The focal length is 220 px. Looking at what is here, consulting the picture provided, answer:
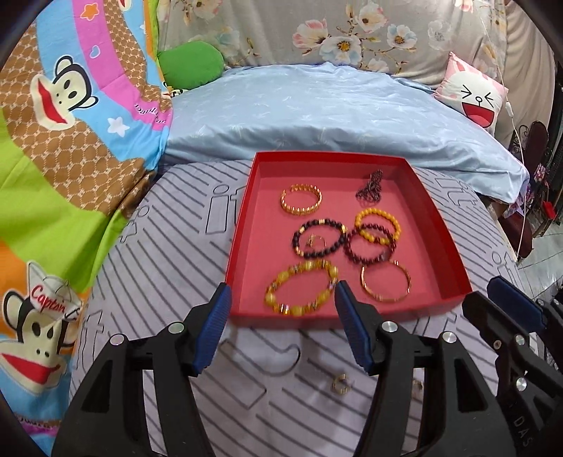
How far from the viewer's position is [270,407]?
0.475ft

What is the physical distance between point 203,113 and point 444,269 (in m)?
0.607

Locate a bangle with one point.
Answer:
(385, 281)

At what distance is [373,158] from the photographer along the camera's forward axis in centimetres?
30.5

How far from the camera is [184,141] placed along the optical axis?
420mm

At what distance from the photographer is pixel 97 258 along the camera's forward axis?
0.259m

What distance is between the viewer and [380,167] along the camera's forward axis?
0.316 metres

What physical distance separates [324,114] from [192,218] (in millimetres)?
377

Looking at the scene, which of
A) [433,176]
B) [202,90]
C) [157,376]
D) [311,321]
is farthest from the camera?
[202,90]

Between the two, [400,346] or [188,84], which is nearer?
[400,346]

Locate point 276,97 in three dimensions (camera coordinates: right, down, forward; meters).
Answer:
(-0.016, -0.377, 0.544)

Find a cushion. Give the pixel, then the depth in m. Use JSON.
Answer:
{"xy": [169, 281], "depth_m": 0.231}

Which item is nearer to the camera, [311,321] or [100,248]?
[311,321]

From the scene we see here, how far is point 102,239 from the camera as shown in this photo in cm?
27.7

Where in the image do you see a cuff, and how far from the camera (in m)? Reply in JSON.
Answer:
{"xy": [301, 199], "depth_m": 0.309}

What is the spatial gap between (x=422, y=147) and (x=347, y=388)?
49.9 centimetres

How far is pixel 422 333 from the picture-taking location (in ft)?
0.574

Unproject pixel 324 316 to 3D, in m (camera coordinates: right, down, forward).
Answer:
(0.033, 0.068, 0.154)

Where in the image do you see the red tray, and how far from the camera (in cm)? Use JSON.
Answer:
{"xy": [243, 225], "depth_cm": 23.7}

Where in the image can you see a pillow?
(468, 94)

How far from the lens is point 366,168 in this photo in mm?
320

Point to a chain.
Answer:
[369,190]

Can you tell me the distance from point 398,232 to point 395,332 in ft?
0.722
